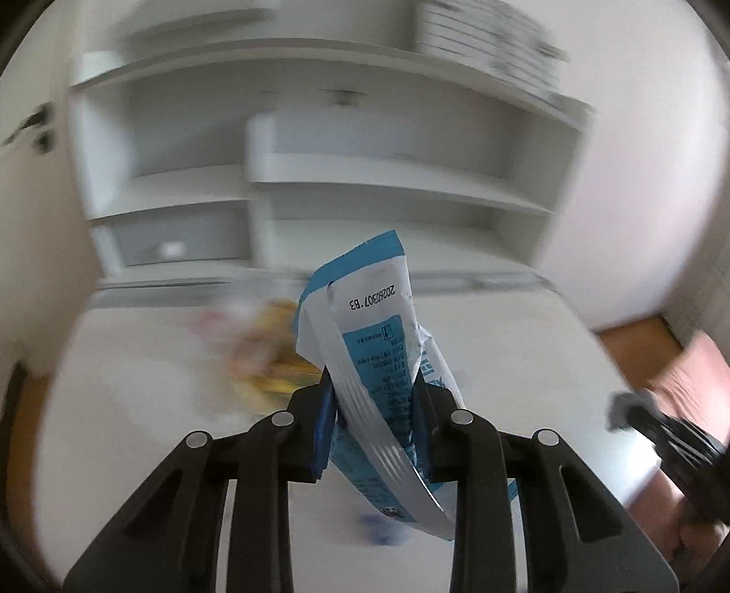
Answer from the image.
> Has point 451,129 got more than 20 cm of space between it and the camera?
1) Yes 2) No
1
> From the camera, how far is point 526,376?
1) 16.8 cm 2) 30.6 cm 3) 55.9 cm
2
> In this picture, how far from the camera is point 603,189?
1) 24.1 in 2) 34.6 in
1
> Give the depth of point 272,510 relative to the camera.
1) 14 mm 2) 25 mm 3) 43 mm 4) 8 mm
3
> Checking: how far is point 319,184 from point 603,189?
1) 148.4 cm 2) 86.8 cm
2
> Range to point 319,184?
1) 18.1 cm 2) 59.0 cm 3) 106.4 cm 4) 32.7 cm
4
